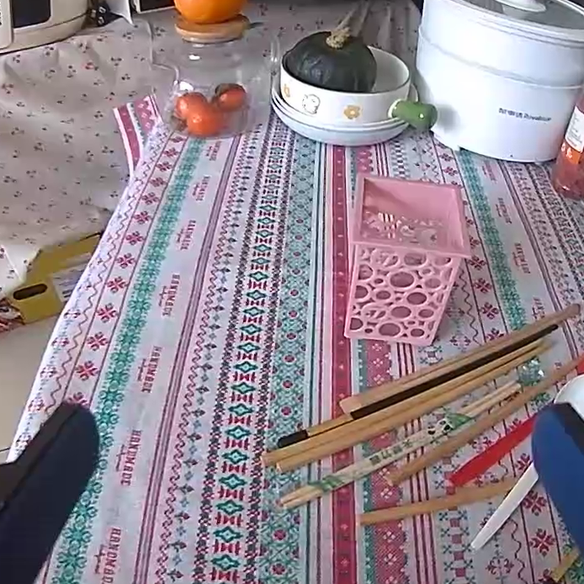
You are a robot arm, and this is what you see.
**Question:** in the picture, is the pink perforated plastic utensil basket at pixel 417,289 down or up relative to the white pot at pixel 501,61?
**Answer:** down

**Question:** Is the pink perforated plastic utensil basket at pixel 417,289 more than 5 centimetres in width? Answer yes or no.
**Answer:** yes

